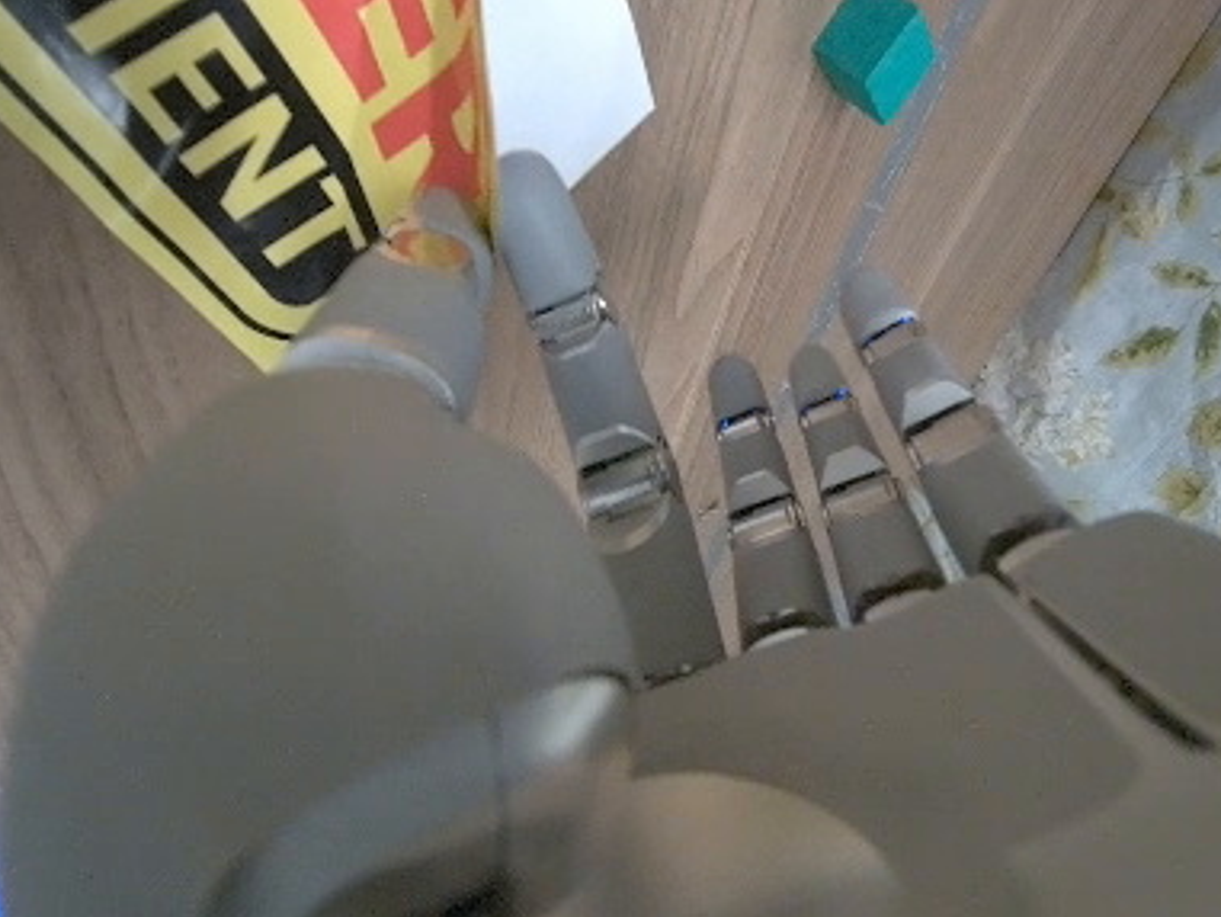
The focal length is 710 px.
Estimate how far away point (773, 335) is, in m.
0.34
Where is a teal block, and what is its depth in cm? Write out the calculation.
Position in the image: (870, 43)
Edges: (833, 17), (921, 81)
Span in pixels = sqrt((921 - 833)^2 + (81 - 17)^2) = 109 px
Actual span: about 3.4 cm
Distance from the camera = focal length * actual span / span in pixels = 710 * 3.4 / 109 = 22.1 cm
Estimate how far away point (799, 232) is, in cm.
29.7
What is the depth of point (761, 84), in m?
0.23
